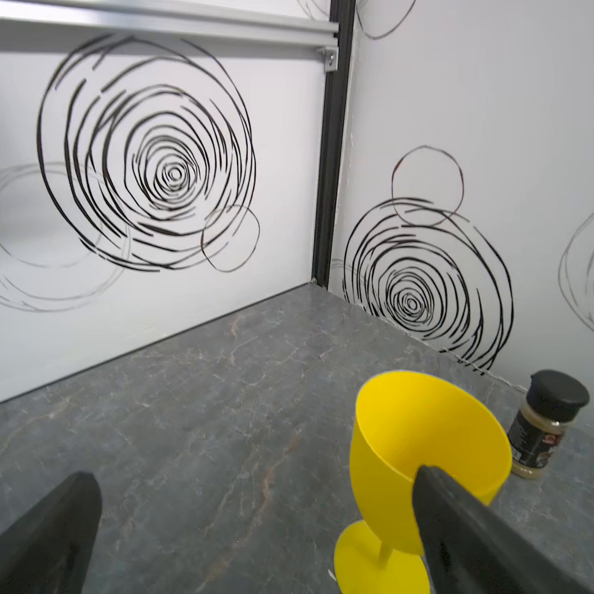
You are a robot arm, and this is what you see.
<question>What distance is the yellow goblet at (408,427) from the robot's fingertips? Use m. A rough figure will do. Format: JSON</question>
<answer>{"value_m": 0.18}</answer>
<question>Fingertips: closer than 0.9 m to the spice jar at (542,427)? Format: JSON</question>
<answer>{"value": true}</answer>
